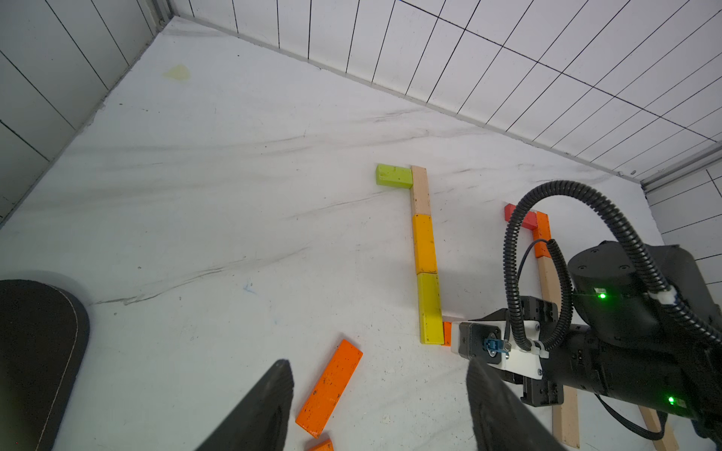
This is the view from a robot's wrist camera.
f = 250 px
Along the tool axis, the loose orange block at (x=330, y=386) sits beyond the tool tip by 11.3 centimetres.
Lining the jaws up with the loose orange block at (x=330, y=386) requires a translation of 4.8 centimetres to the left and 18.6 centimetres down.
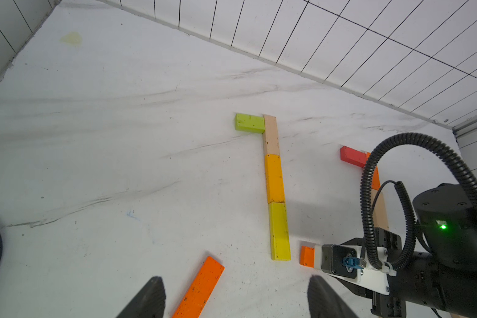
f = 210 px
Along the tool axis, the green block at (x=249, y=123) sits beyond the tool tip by 34.5 centimetres.
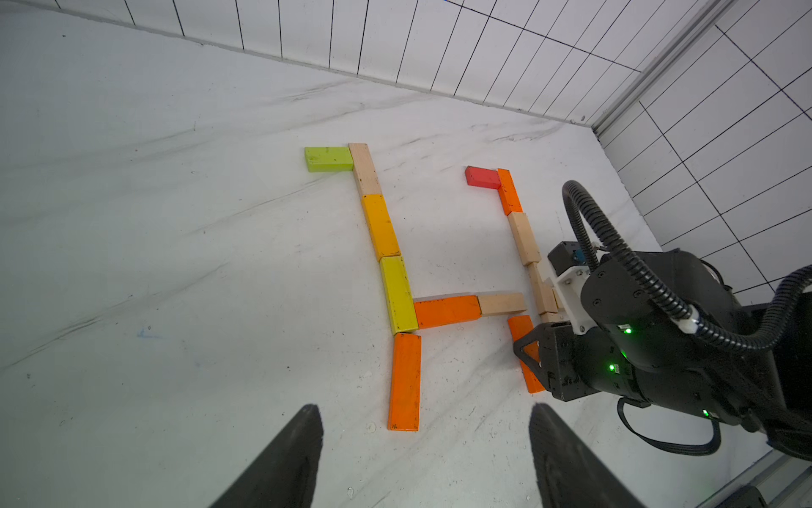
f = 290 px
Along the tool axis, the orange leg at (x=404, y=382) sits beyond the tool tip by 14.7 centimetres.
